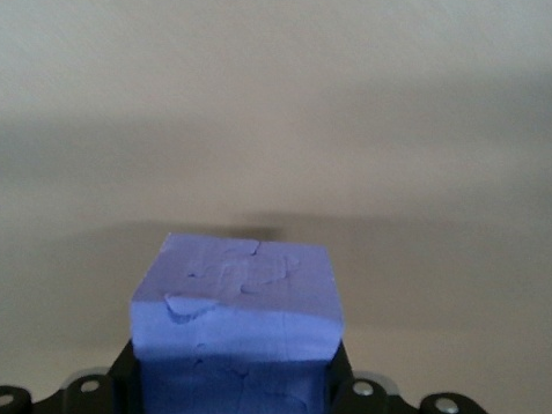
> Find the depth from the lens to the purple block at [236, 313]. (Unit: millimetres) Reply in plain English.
Measured from the camera, the purple block at [236, 313] is 126 millimetres away.
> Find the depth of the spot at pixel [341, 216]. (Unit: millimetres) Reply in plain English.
Measured from the camera, the spot at pixel [341, 216] is 223 millimetres away.
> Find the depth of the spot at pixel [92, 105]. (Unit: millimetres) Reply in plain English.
Measured from the camera, the spot at pixel [92, 105] is 204 millimetres away.
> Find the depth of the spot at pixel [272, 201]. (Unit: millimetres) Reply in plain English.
Measured from the camera, the spot at pixel [272, 201] is 220 millimetres away.
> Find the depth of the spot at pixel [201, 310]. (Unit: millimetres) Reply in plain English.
Measured from the camera, the spot at pixel [201, 310] is 126 millimetres away.
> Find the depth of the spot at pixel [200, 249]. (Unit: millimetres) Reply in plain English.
Measured from the camera, the spot at pixel [200, 249] is 164 millimetres away.
